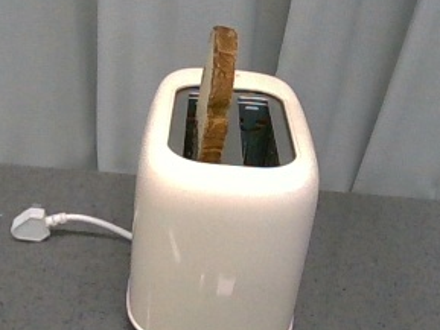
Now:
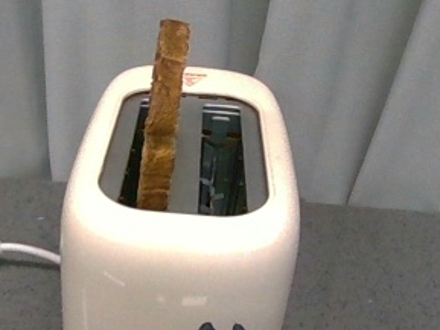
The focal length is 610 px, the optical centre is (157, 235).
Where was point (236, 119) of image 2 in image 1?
[264, 108]
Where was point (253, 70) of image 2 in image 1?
[274, 74]
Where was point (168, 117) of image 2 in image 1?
[224, 93]
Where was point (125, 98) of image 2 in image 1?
[177, 90]
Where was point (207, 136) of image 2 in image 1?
[241, 122]
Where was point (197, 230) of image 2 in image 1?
[243, 177]
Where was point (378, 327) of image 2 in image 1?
[379, 283]
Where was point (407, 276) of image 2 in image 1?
[403, 246]
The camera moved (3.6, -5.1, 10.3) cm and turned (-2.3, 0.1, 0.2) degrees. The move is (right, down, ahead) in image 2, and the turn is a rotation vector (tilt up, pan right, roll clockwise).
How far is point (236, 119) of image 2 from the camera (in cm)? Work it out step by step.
In image 1: (264, 108)
Lens distortion: small
With the camera's turn undone = (264, 108) rotated by (2.3, -0.1, -0.2) degrees = (263, 82)
Shift in y = 82 - 119 = -37 px
Pixels from centre = 82 - 235 = -153 px
Depth = (focal length * move down - pixels from centre * move ahead) / shift = (610 * (-5.1) - (-153) * 10.3) / (-37) = (-3111 - (-1575.9)) / (-37) = -1535.1 / (-37) = 41.5 cm
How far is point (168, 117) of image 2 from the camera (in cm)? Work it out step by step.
In image 1: (224, 93)
Lens distortion: small
With the camera's turn undone = (224, 93) rotated by (2.3, -0.1, -0.2) degrees = (223, 67)
Shift in x = 223 - 168 = 55 px
Pixels from centre = 223 - 157 = 66 px
Depth = (focal length * move right - pixels from centre * move ahead) / shift = (610 * 3.6 - 66 * 10.3) / 55 = (2196 - 679.8) / 55 = 1516.2 / 55 = 27.6 cm
